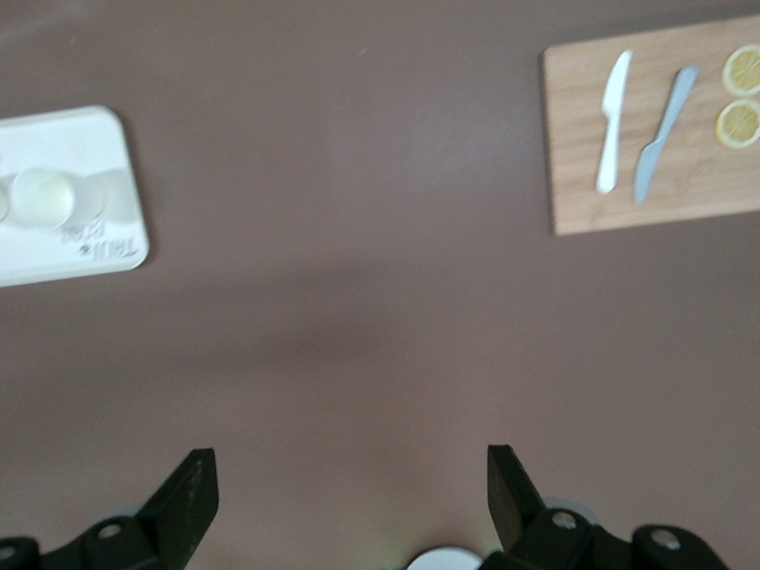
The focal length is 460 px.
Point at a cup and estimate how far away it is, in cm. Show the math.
Position in the image: (44, 196)
Edge pixels: (11, 198), (74, 198)
Size in pixels = 74 - 11 = 63 px
Physical size: about 7.8 cm
Distance from the camera = focal length * physical size / size in pixels = 460 * 7.8 / 63 = 57.0 cm
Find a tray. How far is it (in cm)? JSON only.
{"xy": [54, 259], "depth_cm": 65.6}
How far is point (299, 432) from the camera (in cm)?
69.6
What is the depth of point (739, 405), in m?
0.664
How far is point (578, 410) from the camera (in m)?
0.674
